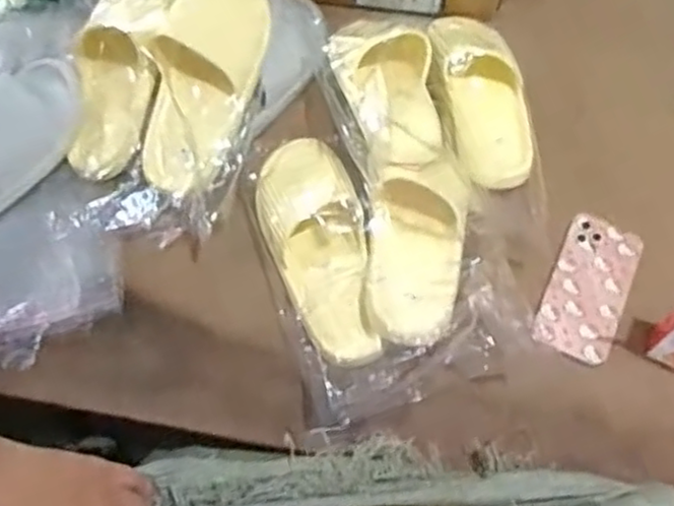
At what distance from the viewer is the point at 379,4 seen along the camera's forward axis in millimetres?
899

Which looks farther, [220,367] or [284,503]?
[220,367]

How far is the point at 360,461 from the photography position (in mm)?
600

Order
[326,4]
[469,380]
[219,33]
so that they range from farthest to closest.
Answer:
1. [326,4]
2. [219,33]
3. [469,380]

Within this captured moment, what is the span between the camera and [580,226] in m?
0.767

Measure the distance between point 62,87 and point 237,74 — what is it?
0.196 m

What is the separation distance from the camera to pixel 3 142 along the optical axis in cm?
77.3

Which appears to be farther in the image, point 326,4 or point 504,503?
point 326,4

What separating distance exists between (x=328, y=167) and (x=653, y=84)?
50.4cm

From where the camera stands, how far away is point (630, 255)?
0.759 meters

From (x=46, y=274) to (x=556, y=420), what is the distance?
0.539 metres

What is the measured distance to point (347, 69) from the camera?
0.786 m

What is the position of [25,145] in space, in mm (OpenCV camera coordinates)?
(-325, -112, 777)

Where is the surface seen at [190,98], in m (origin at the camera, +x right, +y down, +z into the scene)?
(-0.152, -0.161, 0.763)

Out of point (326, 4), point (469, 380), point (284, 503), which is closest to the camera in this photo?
point (284, 503)

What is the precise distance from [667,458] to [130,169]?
2.047ft

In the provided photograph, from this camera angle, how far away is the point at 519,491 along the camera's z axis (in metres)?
0.627

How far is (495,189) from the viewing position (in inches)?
30.28

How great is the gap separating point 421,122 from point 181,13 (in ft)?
0.930

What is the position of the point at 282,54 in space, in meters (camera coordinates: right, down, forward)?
(-0.062, -0.227, 0.831)

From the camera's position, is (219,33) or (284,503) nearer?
(284,503)

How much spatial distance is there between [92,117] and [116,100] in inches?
1.25

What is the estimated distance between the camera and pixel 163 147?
2.537 ft
